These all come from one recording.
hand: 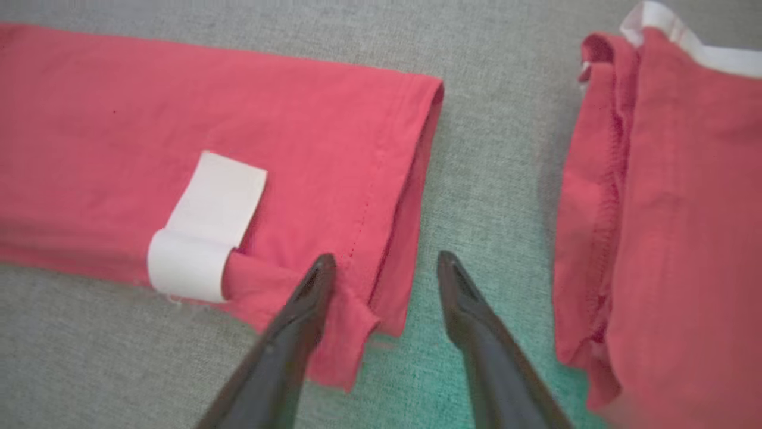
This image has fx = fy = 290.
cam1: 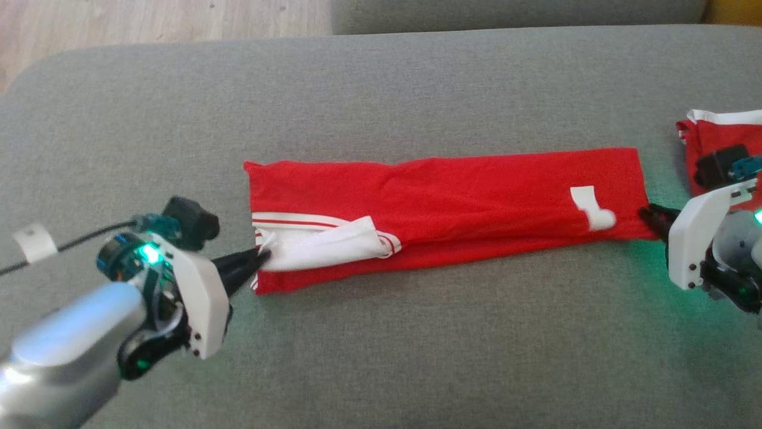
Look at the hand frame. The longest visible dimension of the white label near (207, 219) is 5.9 cm.
